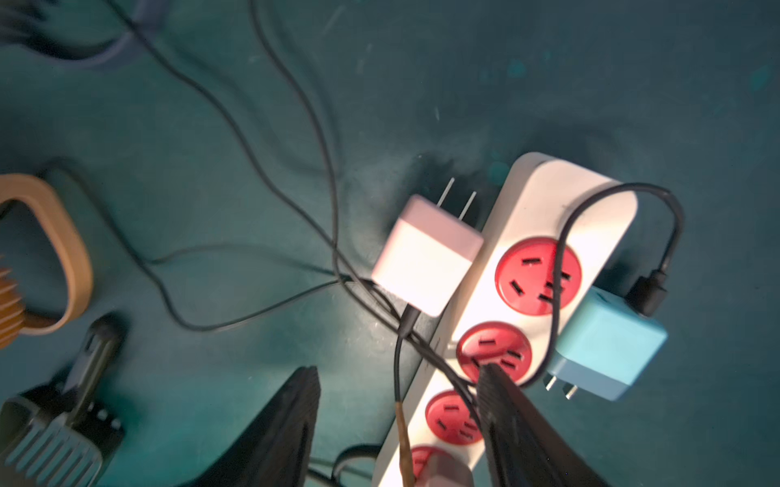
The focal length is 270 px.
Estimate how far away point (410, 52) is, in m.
0.134
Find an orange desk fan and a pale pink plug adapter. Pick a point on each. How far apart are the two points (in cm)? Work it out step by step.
Orange desk fan: pixel (74, 262), depth ≈ 20.0 cm
Pale pink plug adapter: pixel (432, 247), depth ≈ 12.3 cm
Offset in the image plane ≈ 25.1 cm
Depth offset = 20.0 - 12.3 = 7.7 cm
Distance = sqrt(offset in the image plane^2 + depth offset^2) = sqrt(25.1^2 + 7.7^2) = 26.3 cm
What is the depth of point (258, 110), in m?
0.153
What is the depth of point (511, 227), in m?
0.127
